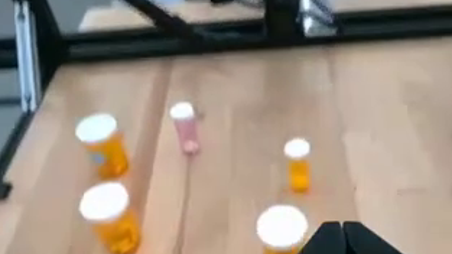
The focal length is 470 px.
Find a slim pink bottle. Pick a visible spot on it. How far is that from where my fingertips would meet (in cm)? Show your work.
Where the fingertips would meet: pixel (339, 238), depth ≈ 10.9 cm
Slim pink bottle: pixel (181, 111), depth ≈ 54.6 cm
Forward = object depth - fingertip depth = 54.6 - 10.9 = 43.7 cm
Right of the fingertips ≈ -14.2 cm
Down from the fingertips ≈ -7.4 cm
Distance = √(forward² + right² + down²) = √(43.7² + (-14.2)² + (-7.4)²) = 46.5 cm
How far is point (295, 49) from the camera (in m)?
0.739
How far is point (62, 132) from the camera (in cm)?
62.4
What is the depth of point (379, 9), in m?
0.787
